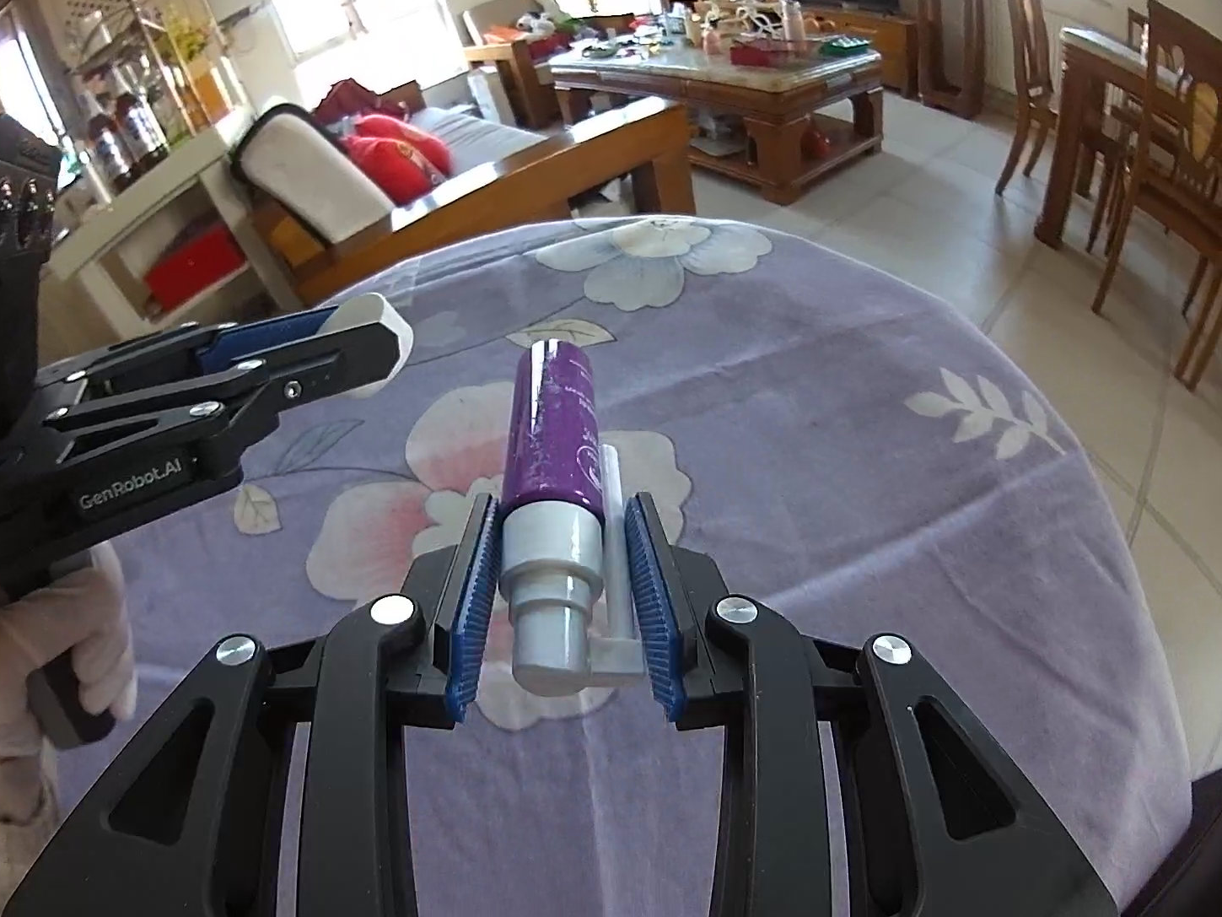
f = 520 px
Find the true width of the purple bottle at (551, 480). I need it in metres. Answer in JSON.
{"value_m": 0.021}

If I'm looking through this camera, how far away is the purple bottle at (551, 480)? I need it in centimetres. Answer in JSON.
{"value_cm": 11.1}

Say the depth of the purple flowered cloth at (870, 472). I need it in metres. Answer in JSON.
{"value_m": 0.162}

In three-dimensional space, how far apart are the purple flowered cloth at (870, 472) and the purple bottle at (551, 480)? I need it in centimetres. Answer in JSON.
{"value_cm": 12.6}

